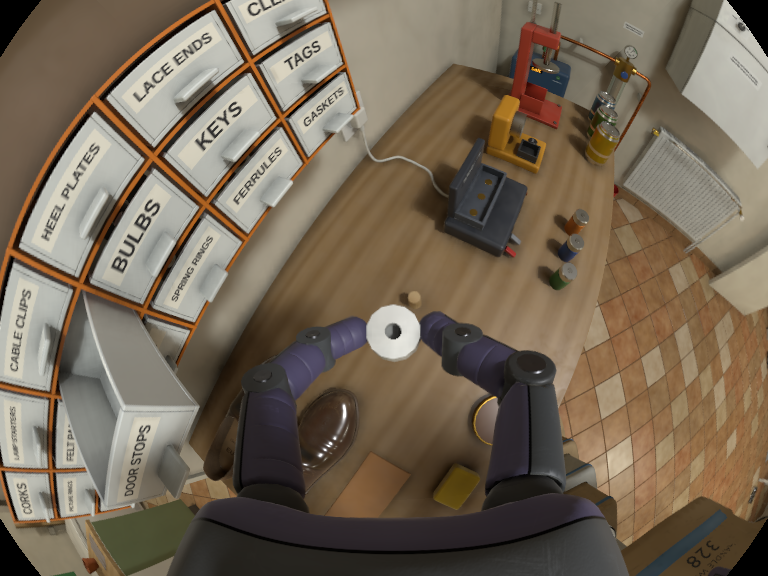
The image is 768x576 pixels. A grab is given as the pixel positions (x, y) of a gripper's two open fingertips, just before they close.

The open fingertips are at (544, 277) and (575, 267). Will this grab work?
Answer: Yes

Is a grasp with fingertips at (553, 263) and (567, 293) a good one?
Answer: Yes

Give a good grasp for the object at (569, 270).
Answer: [[553, 265], [570, 289]]

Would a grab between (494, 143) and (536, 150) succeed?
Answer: No

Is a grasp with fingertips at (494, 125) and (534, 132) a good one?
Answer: No

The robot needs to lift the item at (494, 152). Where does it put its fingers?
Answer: [[489, 118], [528, 123]]

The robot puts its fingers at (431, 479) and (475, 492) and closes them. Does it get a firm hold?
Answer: Yes

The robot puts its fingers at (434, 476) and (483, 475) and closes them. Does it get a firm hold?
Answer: Yes

